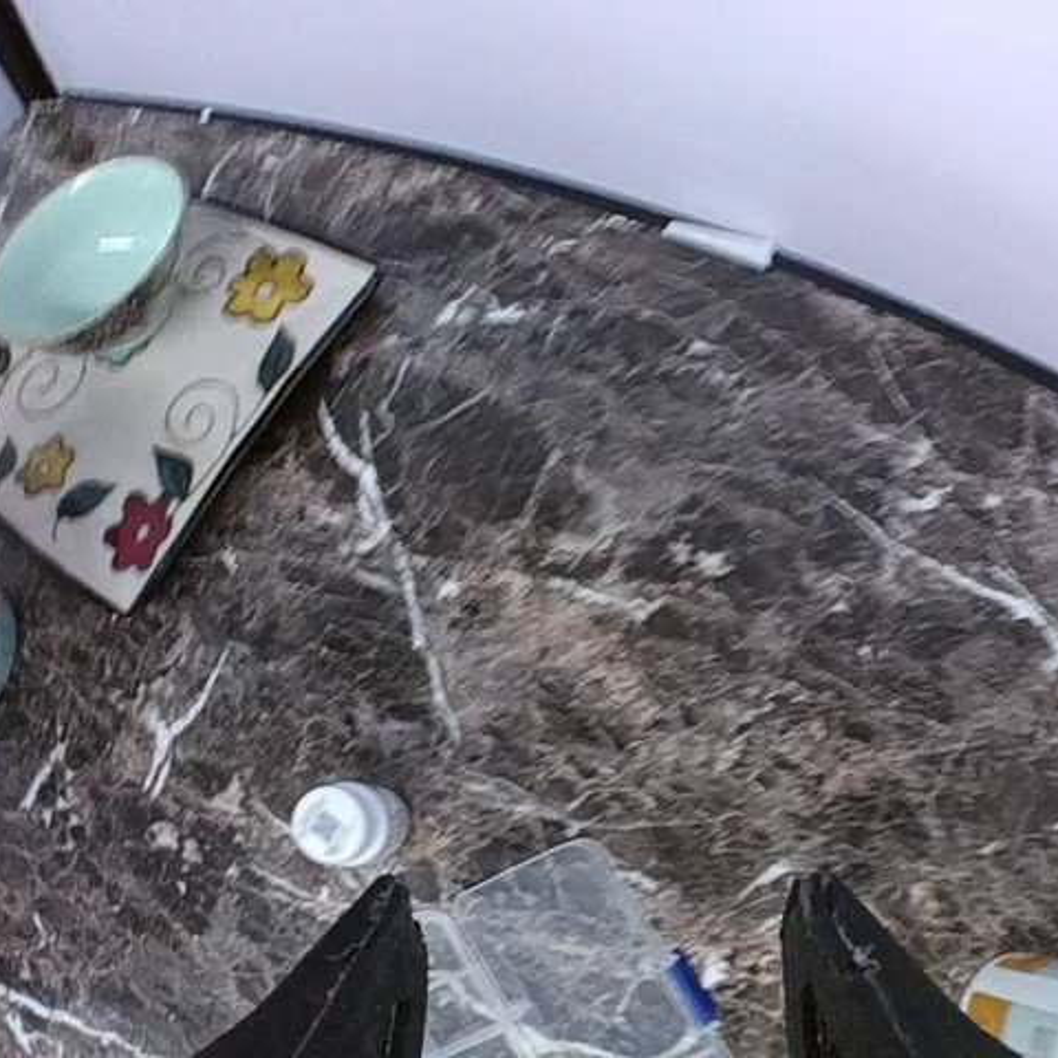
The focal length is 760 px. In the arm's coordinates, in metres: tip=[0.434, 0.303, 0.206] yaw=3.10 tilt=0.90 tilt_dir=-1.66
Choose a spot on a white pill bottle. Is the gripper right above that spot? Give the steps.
White pill bottle: pixel (1052, 1008)
Going straight down, the gripper lands at: (580, 887)
Offset right in the picture ~ 0.157 m
Offset up in the picture ~ -0.058 m
Picture right, in the arm's axes = (cos(yaw), sin(yaw)) = (cos(3.10), sin(3.10)) = (-0.999, 0.042)
Picture up, in the arm's axes = (-sin(yaw), cos(yaw)) = (-0.042, -0.999)
Move = offset right * picture right + offset up * picture up = 0.157 * (-0.999, 0.042) + (-0.058) * (-0.042, -0.999) = (-0.154, 0.065) m
New position = tip + move = (0.434, 0.303) + (-0.154, 0.065) = (0.280, 0.368) m
Length of the move = sqrt((-0.154)**2 + 0.065**2) = 0.167 m
Lined up (within 0.02 m)? 0.167 >= 0.02, so no
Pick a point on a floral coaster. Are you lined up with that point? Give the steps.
Floral coaster: pixel (98, 452)
Going straight down, the gripper lands at: (580, 887)
Offset right in the picture ~ -0.237 m
Offset up in the picture ~ 0.177 m
Picture right, in the arm's axes = (cos(yaw), sin(yaw)) = (cos(3.10), sin(3.10)) = (-0.999, 0.042)
Picture up, in the arm's axes = (-sin(yaw), cos(yaw)) = (-0.042, -0.999)
Move = offset right * picture right + offset up * picture up = -0.237 * (-0.999, 0.042) + 0.177 * (-0.042, -0.999) = (0.229, -0.187) m
New position = tip + move = (0.434, 0.303) + (0.229, -0.187) = (0.663, 0.116) m
Length of the move = sqrt(0.229**2 + (-0.187)**2) = 0.296 m
Lined up (within 0.02 m)? 0.296 >= 0.02, so no
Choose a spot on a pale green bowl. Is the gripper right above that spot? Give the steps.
Pale green bowl: pixel (82, 274)
Going straight down, the gripper lands at: (580, 887)
Offset right in the picture ~ -0.262 m
Offset up in the picture ~ 0.263 m
Picture right, in the arm's axes = (cos(yaw), sin(yaw)) = (cos(3.10), sin(3.10)) = (-0.999, 0.042)
Picture up, in the arm's axes = (-sin(yaw), cos(yaw)) = (-0.042, -0.999)
Move = offset right * picture right + offset up * picture up = -0.262 * (-0.999, 0.042) + 0.263 * (-0.042, -0.999) = (0.251, -0.274) m
New position = tip + move = (0.434, 0.303) + (0.251, -0.274) = (0.685, 0.029) m
Length of the move = sqrt(0.251**2 + (-0.274)**2) = 0.372 m
Lined up (within 0.02 m)? 0.372 >= 0.02, so no
